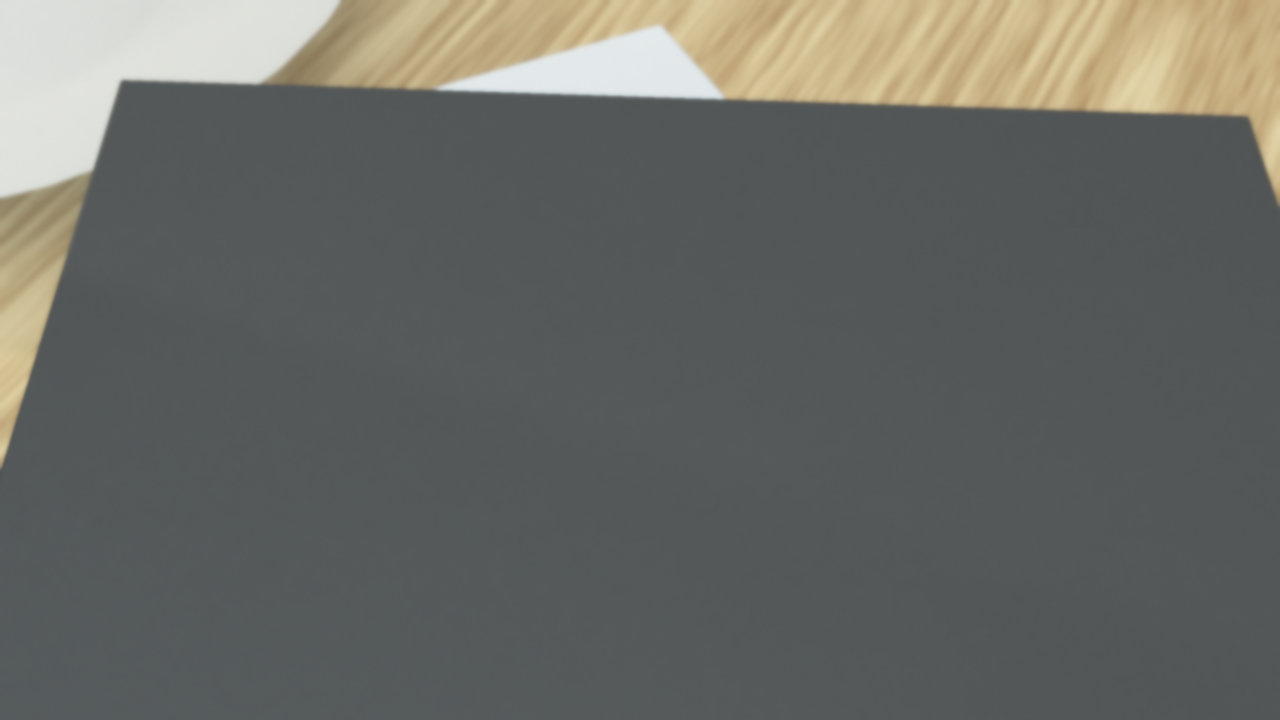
Of the spot at pixel (1040,614) and the spot at pixel (1089,136), the more distant from the viewpoint is the spot at pixel (1089,136).
The spot at pixel (847,626) sits 24cm from the camera.
The spot at pixel (1089,136) lies at a distance from the spot at pixel (847,626) of about 10cm.
Comparing how far the spot at pixel (1191,482) and the spot at pixel (486,64) are from the camera, the nearer is the spot at pixel (1191,482).
The camera sees the spot at pixel (637,241) at a depth of 28cm.
The distance from the camera to the spot at pixel (402,277) is 28cm.
Measured point to point, the spot at pixel (637,241) and the spot at pixel (1191,482) are 8cm apart.
The distance separating the spot at pixel (486,64) and the spot at pixel (402,277) is roughly 19cm.
